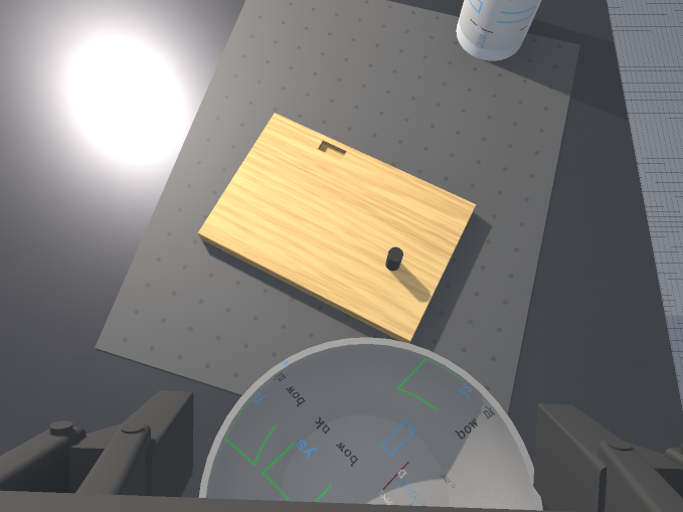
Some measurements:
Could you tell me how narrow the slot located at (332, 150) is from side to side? About 0.010 meters
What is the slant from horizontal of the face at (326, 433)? About 0 deg
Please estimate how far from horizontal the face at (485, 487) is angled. About 52 deg
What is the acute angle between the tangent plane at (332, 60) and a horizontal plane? About 0 deg
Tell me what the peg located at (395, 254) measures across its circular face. About 0.012 meters
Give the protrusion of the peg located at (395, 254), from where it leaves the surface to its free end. About 0.025 meters
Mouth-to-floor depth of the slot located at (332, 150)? About 0.006 meters
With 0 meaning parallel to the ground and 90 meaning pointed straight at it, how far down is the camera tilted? About 71 deg
